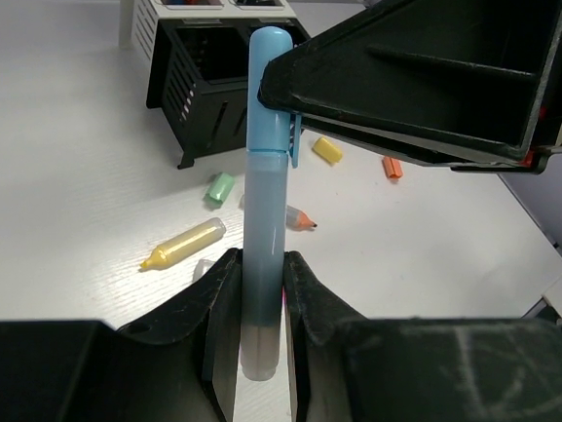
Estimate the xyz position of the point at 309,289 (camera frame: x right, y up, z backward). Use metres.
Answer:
(0.007, -0.020, -0.099)

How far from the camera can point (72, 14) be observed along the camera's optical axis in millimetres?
519

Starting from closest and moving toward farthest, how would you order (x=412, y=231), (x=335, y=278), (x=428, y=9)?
(x=428, y=9) < (x=335, y=278) < (x=412, y=231)

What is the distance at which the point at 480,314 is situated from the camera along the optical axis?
21.38 inches

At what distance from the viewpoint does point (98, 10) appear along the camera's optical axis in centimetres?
54.1

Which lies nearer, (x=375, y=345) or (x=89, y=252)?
(x=375, y=345)

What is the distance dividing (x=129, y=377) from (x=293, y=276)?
79 millimetres

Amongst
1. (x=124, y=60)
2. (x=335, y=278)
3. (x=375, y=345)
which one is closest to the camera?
(x=375, y=345)

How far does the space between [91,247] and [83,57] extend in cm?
26.7

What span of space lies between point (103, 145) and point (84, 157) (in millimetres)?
27

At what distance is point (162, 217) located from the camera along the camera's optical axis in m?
0.426

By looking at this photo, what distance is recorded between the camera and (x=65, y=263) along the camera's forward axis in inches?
14.30

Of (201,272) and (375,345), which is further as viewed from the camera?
(201,272)

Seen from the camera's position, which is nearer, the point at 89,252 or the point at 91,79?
the point at 89,252

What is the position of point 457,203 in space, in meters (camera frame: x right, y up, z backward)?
(0.298, 0.013, -0.643)

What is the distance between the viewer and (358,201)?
0.558 m

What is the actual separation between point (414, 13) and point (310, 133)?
483mm

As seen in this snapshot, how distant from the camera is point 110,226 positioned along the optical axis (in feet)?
1.306

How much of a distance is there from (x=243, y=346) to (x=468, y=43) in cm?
10.6

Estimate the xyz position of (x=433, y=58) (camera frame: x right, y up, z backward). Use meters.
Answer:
(0.044, 0.043, -0.109)

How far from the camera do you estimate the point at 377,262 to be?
1.690 feet

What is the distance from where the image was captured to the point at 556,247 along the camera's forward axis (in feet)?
2.379
